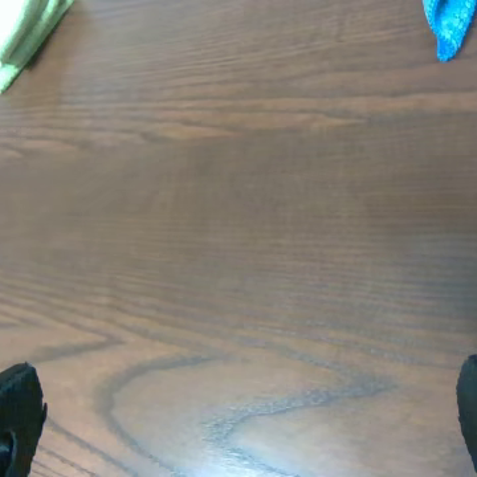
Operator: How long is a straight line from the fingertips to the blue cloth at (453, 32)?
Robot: 30.4cm.
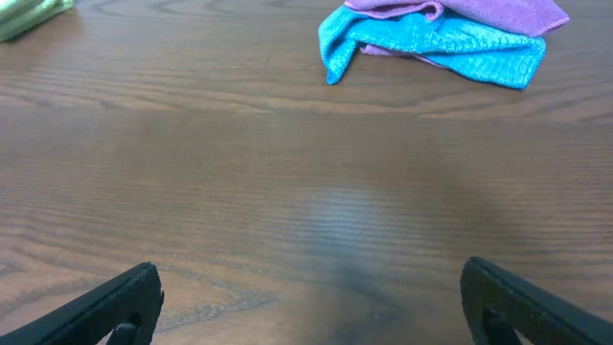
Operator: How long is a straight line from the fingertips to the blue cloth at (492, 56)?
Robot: 33.8cm.
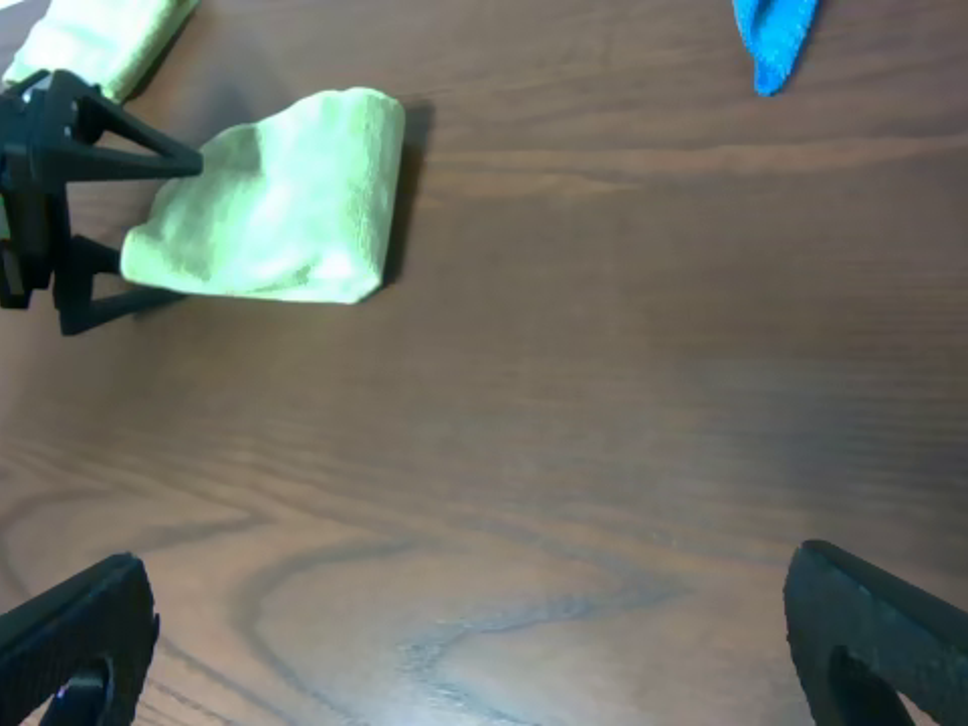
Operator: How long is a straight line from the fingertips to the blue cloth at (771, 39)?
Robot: 30.8cm.
